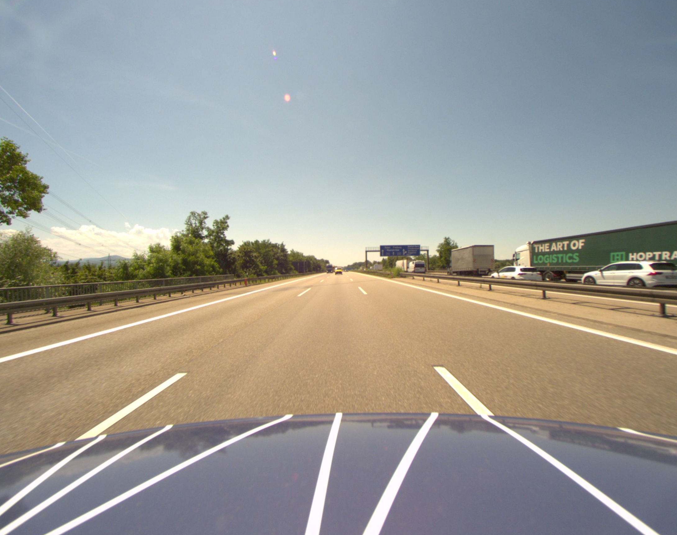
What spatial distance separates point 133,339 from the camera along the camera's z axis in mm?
7097

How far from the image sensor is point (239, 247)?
53.8 meters

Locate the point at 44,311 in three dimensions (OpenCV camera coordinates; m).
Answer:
(-9.58, 1.43, 9.20)

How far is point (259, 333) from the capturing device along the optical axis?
7317 mm

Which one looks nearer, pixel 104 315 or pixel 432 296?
pixel 104 315

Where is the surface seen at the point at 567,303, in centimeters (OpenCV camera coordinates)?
(813, 129, 1001)

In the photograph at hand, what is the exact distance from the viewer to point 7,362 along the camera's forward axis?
5.47 m

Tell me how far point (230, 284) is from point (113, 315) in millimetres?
14522

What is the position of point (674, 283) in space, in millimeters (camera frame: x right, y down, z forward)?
(15503, 725, 13020)

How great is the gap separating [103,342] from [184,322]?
7.80ft

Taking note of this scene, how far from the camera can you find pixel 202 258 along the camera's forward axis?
28.2 metres

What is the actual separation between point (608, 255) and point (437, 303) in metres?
17.3

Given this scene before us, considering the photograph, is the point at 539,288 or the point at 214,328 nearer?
the point at 214,328

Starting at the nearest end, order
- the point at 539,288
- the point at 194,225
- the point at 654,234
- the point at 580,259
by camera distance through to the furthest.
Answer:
the point at 539,288, the point at 654,234, the point at 580,259, the point at 194,225

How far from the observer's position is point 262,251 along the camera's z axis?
57.3 metres

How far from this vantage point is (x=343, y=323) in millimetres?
8462

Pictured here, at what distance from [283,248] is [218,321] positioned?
6194cm

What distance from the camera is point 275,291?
2072 cm

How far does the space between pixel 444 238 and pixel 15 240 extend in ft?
262

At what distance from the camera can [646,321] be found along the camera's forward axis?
274 inches

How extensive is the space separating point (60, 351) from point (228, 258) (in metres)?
32.2

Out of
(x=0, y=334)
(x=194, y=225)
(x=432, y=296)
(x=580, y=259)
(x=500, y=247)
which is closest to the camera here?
(x=0, y=334)
